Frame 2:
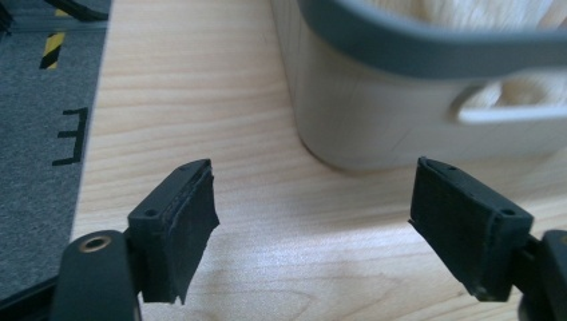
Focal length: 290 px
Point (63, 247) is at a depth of 26.5 inches.
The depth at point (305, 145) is 6.4 inches.
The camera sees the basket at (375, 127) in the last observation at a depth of 4.6 inches.
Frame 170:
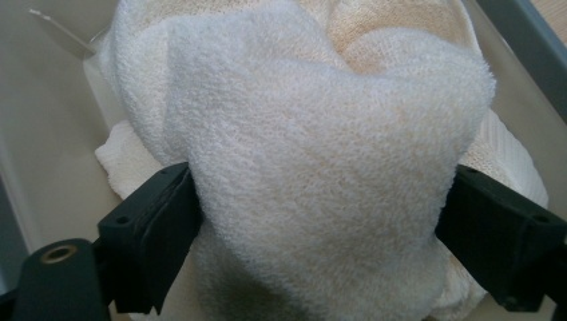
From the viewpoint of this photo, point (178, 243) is 3.1 inches away.
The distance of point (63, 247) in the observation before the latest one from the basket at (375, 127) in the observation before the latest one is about 32.0 inches.
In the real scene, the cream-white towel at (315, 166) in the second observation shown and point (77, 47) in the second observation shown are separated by 7.5 inches, point to point.
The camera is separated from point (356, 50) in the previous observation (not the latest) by 3.3 inches.
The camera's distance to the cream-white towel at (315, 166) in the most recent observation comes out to 2.9 inches.
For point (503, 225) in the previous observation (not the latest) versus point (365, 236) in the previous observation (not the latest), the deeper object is point (365, 236) in the previous observation (not the latest).
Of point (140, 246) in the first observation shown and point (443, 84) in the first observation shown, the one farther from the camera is point (443, 84) in the first observation shown.
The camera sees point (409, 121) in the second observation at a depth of 2.8 inches.
